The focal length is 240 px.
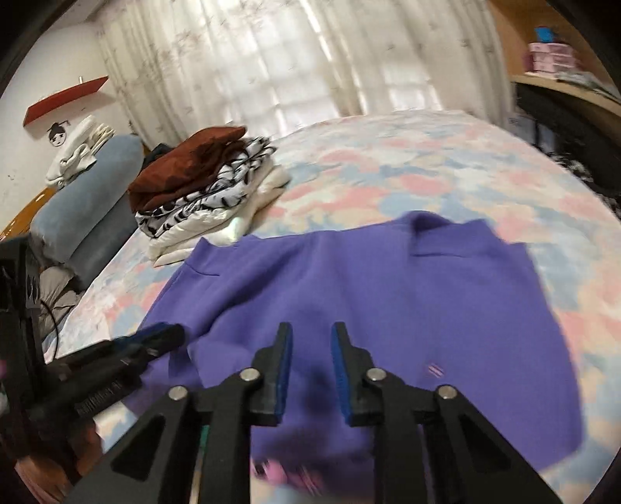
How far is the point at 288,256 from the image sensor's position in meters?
0.27

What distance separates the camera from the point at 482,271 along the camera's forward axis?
210mm

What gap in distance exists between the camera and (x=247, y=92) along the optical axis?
1054 millimetres

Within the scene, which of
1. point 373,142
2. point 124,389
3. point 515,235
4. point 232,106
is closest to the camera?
point 124,389

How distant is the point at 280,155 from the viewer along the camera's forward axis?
0.80 m

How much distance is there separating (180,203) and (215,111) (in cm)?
115.5

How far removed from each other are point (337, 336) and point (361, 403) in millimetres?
42

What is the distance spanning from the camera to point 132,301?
39.5cm

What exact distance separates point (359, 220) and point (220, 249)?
9.16 inches

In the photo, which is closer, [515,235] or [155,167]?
[515,235]

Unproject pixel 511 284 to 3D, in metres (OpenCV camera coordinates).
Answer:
(0.205, 0.018, 0.181)

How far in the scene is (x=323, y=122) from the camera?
1.12 meters

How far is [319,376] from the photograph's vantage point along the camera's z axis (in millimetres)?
166

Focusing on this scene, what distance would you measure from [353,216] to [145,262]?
21.40 inches

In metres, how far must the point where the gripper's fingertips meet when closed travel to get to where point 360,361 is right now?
0.04

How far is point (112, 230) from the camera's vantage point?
27.82 inches

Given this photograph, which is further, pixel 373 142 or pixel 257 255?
pixel 373 142

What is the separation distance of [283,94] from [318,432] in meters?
1.43

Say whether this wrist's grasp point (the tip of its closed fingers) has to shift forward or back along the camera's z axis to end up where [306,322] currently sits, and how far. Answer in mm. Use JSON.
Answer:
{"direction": "forward", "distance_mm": 71}

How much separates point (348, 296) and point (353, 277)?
22mm

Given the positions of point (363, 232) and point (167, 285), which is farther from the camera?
point (167, 285)

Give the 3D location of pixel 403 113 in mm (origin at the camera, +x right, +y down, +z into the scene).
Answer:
(425, -716, 879)

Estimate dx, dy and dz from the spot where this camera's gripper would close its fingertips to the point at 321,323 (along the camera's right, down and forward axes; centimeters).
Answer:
(0.7, 1.1, 6.8)

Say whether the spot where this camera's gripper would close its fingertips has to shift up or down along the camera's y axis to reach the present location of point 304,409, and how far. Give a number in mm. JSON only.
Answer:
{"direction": "down", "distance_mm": 63}

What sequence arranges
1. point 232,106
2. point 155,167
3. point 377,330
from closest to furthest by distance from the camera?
point 377,330, point 155,167, point 232,106

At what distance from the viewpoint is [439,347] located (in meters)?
0.17

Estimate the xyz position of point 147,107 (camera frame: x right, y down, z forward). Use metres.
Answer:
(-1.121, -1.091, 1.046)
